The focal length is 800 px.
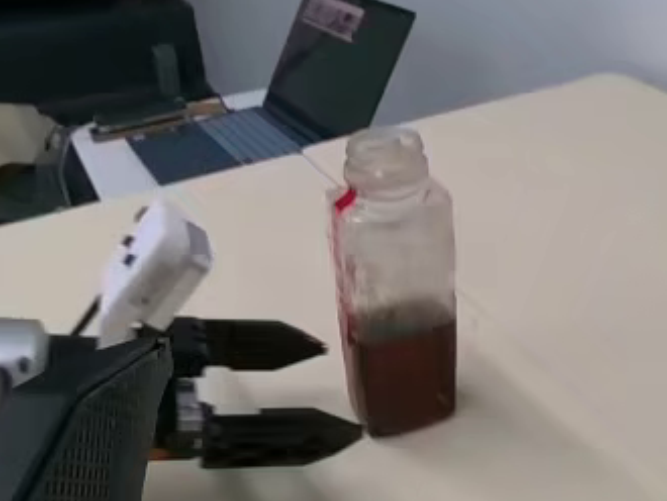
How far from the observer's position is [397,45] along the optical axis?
1.033 meters

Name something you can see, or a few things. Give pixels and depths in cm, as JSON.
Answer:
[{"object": "bottle", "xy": [397, 287], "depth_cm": 36.4}, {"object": "laptop", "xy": [328, 45], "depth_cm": 116.7}]

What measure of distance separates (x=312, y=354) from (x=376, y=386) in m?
0.039

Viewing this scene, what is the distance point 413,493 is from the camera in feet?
1.223

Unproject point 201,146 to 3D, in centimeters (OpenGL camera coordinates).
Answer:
(-18.8, 14.7, -115.1)

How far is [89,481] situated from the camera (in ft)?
0.246

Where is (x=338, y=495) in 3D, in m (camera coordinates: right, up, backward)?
(0.002, -0.118, -0.375)

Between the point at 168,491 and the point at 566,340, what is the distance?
9.49 inches

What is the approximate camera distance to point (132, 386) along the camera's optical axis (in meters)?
0.089

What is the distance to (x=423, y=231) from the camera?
0.366 meters

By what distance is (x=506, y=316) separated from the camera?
49.1 centimetres

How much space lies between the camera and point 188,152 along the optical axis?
3.714ft

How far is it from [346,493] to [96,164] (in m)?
0.860

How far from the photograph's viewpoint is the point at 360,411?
40.7cm
